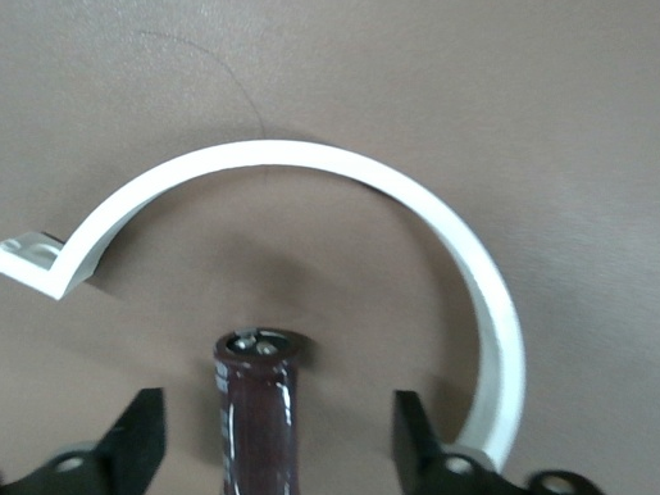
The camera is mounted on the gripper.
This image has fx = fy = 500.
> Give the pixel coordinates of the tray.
I can't spot any tray.
> How far does the dark brown capacitor lie from the point of view of this shot? Reply in plain English.
0.166 m or so.
